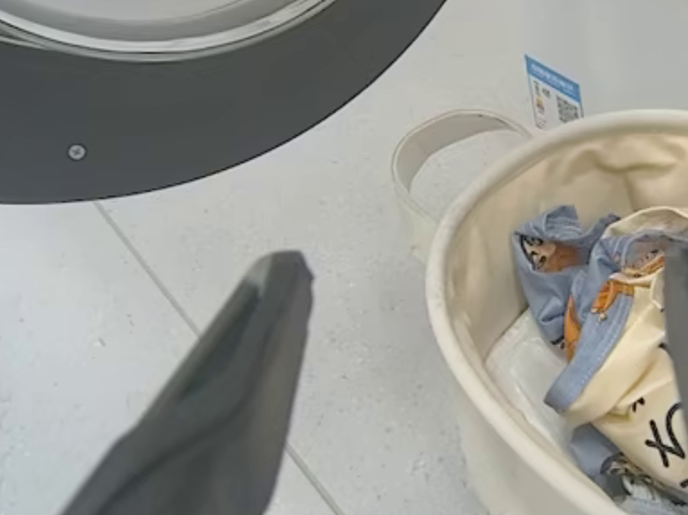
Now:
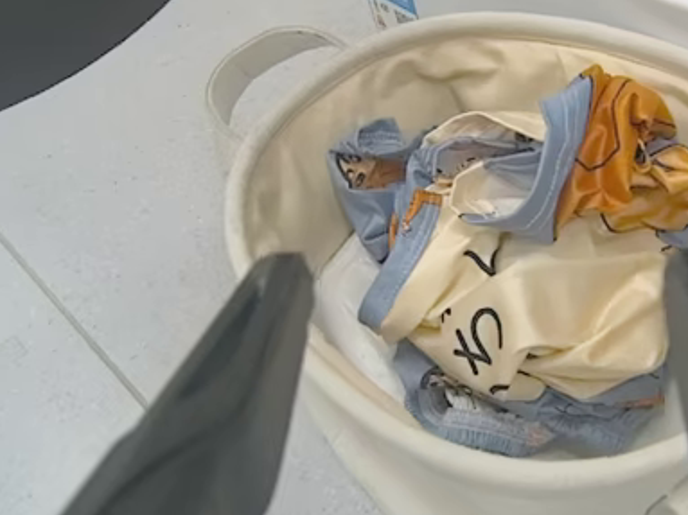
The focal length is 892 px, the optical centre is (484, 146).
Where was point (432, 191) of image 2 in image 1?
[620, 280]
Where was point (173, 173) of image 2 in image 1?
[324, 235]
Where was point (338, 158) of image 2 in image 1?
[522, 240]
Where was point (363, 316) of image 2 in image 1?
[550, 398]
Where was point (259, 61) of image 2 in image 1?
[437, 140]
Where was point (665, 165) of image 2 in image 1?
out of view
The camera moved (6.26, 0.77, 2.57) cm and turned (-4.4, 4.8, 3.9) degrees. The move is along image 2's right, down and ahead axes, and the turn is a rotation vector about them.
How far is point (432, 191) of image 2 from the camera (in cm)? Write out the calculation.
Match in image 1: (620, 280)
Lens distortion: small
Without the rotation = (620, 280) rotated by (4.4, -4.8, -3.9) degrees = (550, 203)
Shift in x = 550 - 432 = 118 px
Pixels from centre = 550 - 484 = 66 px
Depth = (focal length * move right - pixels from centre * move ahead) / shift = (892 * 6.26 - 66 * 2.57) / 118 = (5583.92 - 169.62) / 118 = 5414.3 / 118 = 45.9 cm
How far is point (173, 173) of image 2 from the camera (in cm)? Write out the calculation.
Match in image 1: (324, 235)
Lens distortion: small
Without the rotation = (324, 235) rotated by (4.4, -4.8, -3.9) degrees = (251, 181)
Shift in x = 251 - 173 = 78 px
Pixels from centre = 251 - 484 = -233 px
Depth = (focal length * move right - pixels from centre * move ahead) / shift = (892 * 6.26 - (-233) * 2.57) / 78 = (5583.92 - (-598.81)) / 78 = 6182.73 / 78 = 79.3 cm
